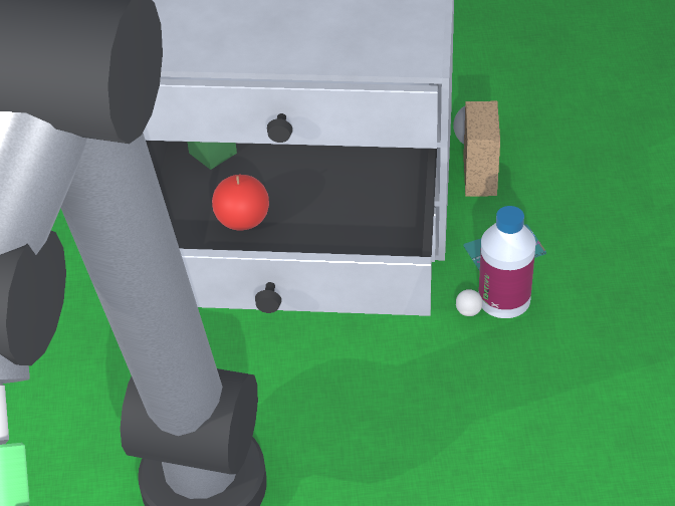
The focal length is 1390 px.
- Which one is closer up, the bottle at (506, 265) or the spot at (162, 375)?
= spot at (162, 375)
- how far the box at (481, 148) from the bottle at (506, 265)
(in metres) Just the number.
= 0.20
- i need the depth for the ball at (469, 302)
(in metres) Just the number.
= 1.57
